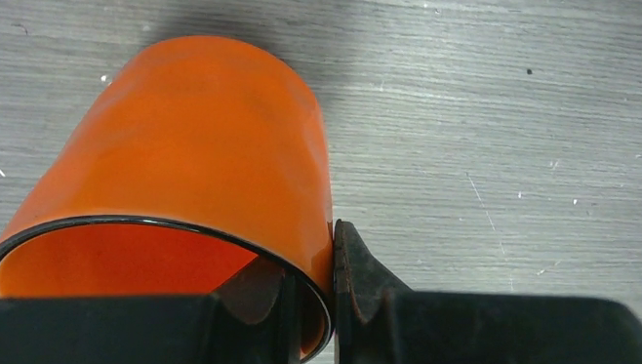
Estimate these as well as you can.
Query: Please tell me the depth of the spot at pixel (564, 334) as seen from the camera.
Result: It's roughly 0.032 meters from the lens.
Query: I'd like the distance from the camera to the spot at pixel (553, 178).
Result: I'd estimate 0.218 meters.
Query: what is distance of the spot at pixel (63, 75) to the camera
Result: It's roughly 0.163 meters from the lens.
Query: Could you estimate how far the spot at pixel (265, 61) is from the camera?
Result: Maybe 0.138 meters.
